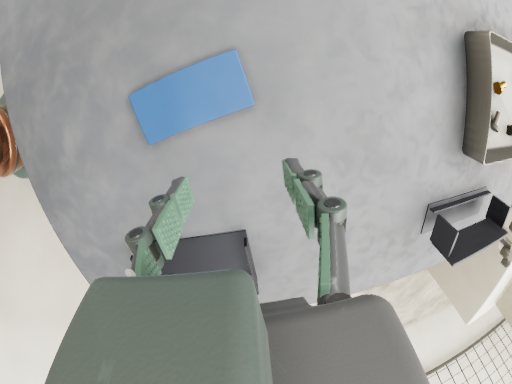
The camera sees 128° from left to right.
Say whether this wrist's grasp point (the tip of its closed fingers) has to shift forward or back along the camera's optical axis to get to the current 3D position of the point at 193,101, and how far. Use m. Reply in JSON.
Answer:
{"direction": "forward", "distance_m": 0.033}

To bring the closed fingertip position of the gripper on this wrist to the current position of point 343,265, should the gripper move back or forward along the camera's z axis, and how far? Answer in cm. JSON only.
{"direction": "back", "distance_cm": 8.7}

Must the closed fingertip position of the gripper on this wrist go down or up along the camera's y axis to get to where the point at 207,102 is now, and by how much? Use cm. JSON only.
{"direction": "up", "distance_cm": 8.6}

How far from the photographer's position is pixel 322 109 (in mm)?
221

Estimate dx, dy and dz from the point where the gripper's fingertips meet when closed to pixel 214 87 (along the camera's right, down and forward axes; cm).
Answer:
(-2.4, -9.9, 2.8)

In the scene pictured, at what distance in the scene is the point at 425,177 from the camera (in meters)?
0.264

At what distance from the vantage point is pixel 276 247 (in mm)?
299

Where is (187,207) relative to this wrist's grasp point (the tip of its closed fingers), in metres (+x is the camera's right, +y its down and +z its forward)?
(-0.039, 0.013, 0.003)

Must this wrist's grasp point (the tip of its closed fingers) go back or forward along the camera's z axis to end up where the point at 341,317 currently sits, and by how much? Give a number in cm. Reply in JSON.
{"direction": "back", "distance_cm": 13.0}

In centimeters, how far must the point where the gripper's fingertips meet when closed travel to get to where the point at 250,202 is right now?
9.5

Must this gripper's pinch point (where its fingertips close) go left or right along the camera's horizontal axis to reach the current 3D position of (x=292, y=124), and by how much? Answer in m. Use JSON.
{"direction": "right", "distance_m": 0.053}

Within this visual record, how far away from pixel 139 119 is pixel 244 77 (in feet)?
0.378

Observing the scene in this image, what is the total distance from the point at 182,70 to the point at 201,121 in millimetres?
55

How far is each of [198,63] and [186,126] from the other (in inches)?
2.52

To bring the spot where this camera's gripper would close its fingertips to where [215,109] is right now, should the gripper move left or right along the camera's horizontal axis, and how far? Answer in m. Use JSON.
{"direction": "left", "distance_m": 0.024}

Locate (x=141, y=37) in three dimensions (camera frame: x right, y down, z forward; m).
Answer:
(-0.116, -0.156, 0.173)

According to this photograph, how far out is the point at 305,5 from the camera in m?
0.169

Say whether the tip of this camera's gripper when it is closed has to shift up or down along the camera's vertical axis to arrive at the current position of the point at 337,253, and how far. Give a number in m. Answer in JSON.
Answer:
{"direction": "down", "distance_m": 0.026}

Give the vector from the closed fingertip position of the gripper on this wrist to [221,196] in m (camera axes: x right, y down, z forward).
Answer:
(-0.024, 0.006, 0.088)

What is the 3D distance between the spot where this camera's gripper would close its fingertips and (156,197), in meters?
0.059
